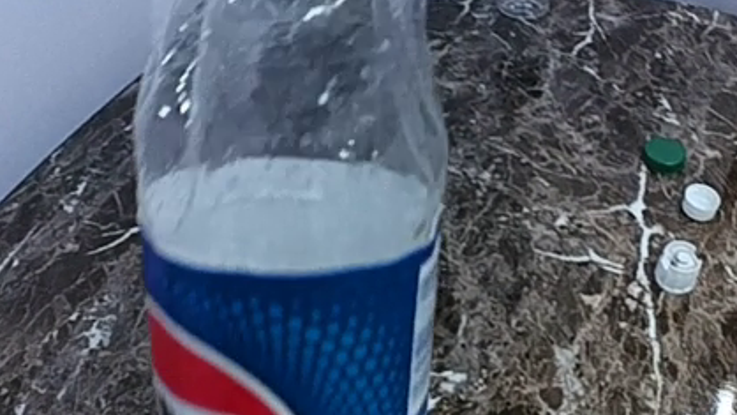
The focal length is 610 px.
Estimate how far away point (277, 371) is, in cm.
8.9
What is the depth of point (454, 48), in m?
0.68
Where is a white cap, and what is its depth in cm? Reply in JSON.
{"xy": [677, 269], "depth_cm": 40.9}
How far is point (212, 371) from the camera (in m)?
0.09
